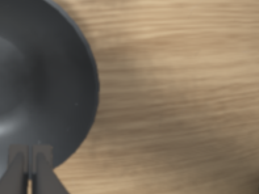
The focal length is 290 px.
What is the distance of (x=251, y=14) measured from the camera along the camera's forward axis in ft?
0.88

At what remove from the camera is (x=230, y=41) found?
0.900ft

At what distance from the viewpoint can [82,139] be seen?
0.743ft

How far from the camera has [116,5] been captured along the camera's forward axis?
0.23 m

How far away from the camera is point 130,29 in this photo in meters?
0.24

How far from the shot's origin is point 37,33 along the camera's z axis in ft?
0.67
